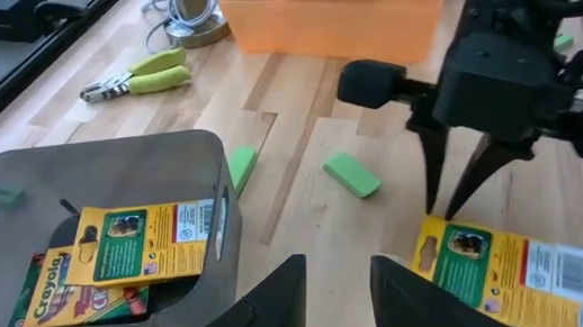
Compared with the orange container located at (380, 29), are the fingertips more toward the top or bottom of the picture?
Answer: bottom
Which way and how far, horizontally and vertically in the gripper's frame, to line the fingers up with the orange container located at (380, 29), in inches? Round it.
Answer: 3 inches to the right and 4 inches up
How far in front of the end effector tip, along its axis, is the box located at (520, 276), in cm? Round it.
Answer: approximately 12 centimetres
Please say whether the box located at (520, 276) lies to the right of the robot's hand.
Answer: yes
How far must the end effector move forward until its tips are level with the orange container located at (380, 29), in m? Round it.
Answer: approximately 0.34 metres
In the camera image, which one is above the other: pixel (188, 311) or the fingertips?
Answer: the fingertips
